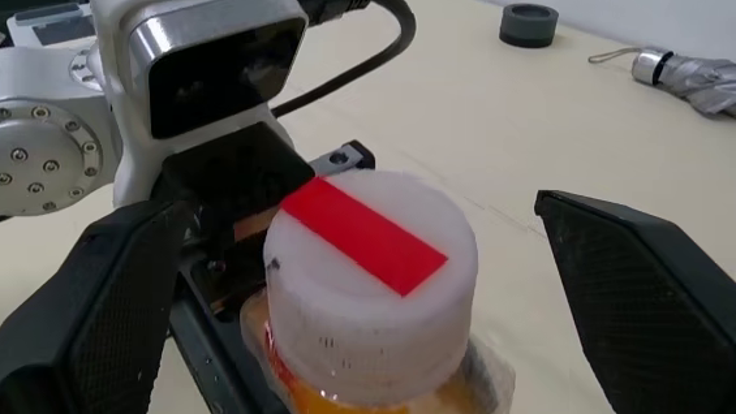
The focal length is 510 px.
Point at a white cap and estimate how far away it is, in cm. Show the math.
Position in the image: (369, 346)
Opposite edges: (268, 288), (473, 288)
Apparent size = 473 - 268 = 205 px
Physical size ~ 3.8 cm
Depth = focal length * physical size / apparent size = 510 * 3.8 / 205 = 9.5 cm
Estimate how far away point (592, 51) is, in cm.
60.5
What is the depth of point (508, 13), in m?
0.625
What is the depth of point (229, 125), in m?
0.159
